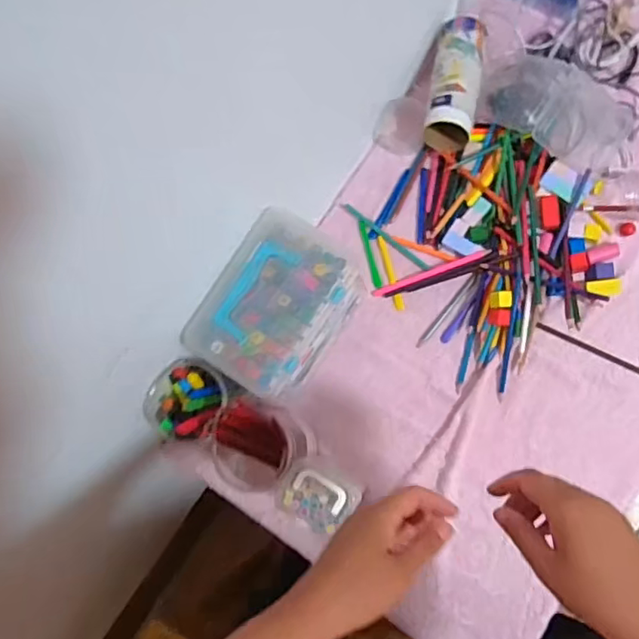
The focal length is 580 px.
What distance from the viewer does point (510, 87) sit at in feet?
2.684

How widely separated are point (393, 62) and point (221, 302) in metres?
0.414

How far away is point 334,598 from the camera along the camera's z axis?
0.363 meters

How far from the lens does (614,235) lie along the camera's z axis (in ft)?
2.464

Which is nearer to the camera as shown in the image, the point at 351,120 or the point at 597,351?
the point at 597,351

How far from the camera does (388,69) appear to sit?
82.1 cm

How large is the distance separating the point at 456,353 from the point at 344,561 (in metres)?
0.444

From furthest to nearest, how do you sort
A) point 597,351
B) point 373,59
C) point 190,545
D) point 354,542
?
point 190,545 → point 373,59 → point 597,351 → point 354,542

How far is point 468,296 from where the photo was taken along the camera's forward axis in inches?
30.64

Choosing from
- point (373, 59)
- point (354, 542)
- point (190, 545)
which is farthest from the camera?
point (190, 545)

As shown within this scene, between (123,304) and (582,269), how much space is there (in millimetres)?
565

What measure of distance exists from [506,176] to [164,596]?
41.95 inches

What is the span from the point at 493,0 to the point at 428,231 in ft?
1.081

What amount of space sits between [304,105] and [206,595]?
40.44 inches

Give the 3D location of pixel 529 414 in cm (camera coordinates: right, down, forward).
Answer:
(27.6, 12.5, 73.7)

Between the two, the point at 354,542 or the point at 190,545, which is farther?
the point at 190,545

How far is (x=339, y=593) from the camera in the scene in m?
0.365

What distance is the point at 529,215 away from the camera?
0.756 metres

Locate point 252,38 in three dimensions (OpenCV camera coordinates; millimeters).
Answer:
(-77, -332, 734)

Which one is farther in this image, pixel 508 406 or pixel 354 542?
pixel 508 406

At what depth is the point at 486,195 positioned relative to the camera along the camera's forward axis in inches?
30.92

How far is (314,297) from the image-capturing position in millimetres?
678

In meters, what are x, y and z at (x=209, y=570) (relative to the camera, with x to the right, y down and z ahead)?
(-0.244, 0.560, 1.278)
